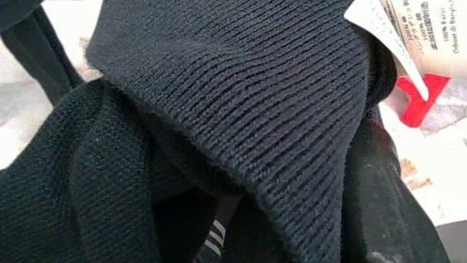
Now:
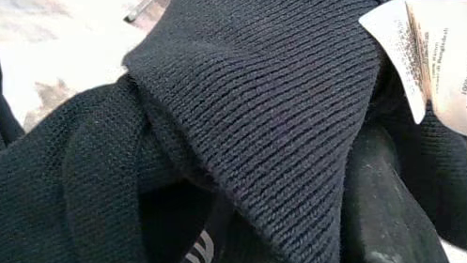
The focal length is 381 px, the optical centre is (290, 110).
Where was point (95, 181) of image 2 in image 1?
moved
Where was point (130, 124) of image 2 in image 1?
moved
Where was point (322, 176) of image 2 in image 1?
moved
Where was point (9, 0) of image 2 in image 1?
out of view
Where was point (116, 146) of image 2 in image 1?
moved
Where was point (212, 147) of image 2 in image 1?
moved
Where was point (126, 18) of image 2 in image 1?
out of view
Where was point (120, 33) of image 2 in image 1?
out of view
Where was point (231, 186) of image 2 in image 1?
moved
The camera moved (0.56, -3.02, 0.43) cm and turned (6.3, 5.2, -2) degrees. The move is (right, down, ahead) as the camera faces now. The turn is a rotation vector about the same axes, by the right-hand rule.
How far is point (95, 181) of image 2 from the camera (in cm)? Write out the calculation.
In image 1: it moved, so can't triangulate
Estimated depth: about 7.1 cm
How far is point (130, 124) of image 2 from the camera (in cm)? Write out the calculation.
In image 1: it moved, so can't triangulate
Estimated depth: about 7.0 cm
